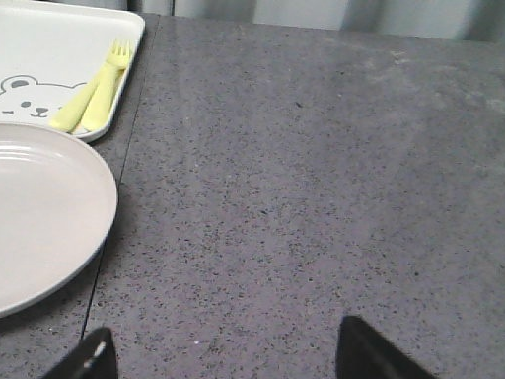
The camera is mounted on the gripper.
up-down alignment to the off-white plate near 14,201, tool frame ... down 47 mm
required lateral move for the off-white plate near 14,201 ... left
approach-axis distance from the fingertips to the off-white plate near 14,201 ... 269 mm
